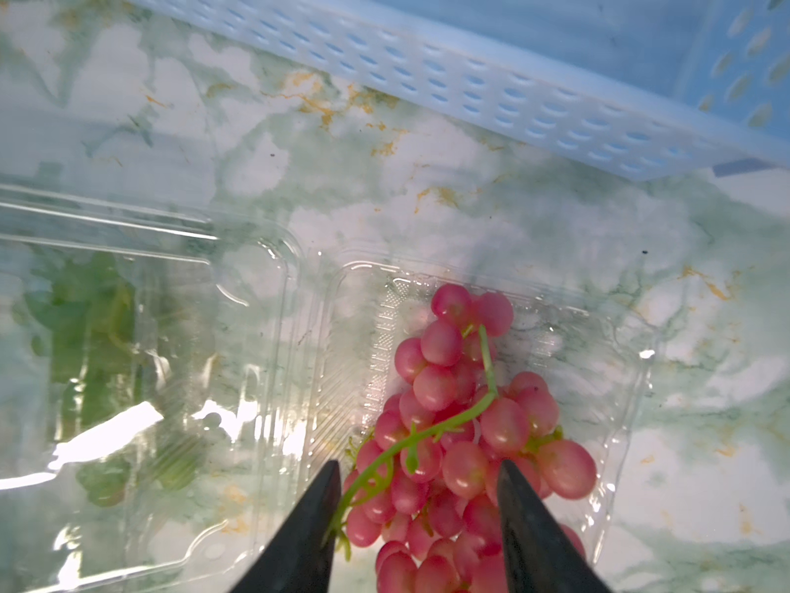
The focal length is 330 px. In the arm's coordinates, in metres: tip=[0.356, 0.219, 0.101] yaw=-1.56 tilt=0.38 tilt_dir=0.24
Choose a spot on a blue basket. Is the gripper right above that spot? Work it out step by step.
Blue basket: at (511, 63)
Spot straight below the gripper: (421, 407)
Offset right in the picture ≈ 0.026 m
Offset up in the picture ≈ 0.111 m
Picture right, in the arm's axes = (cos(yaw), sin(yaw)) = (cos(-1.56), sin(-1.56)) = (0.011, -1.000)
Picture up, in the arm's axes = (-sin(yaw), cos(yaw)) = (1.000, 0.011)
Move = offset right * picture right + offset up * picture up = 0.026 * (0.011, -1.000) + 0.111 * (1.000, 0.011) = (0.111, -0.025) m
Goal = tip + move = (0.356, 0.219) + (0.111, -0.025) = (0.467, 0.194) m
Distance to move = sqrt(0.111^2 + (-0.025)^2) = 0.114 m
Lined up (within 0.02 m)? 0.114 >= 0.02, so no
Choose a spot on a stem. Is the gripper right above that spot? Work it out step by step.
Stem: at (468, 414)
Spot straight below the gripper: (421, 407)
Offset right in the picture ≈ 0.019 m
Offset up in the picture ≈ 0.002 m
Picture right, in the arm's axes = (cos(yaw), sin(yaw)) = (cos(-1.56), sin(-1.56)) = (0.011, -1.000)
Picture up, in the arm's axes = (-sin(yaw), cos(yaw)) = (1.000, 0.011)
Move = offset right * picture right + offset up * picture up = 0.019 * (0.011, -1.000) + 0.002 * (1.000, 0.011) = (0.002, -0.019) m
Goal = tip + move = (0.356, 0.219) + (0.002, -0.019) = (0.358, 0.200) m
Distance to move = sqrt(0.002^2 + (-0.019)^2) = 0.019 m
Lined up (within 0.02 m)? 0.019 < 0.02, so yes
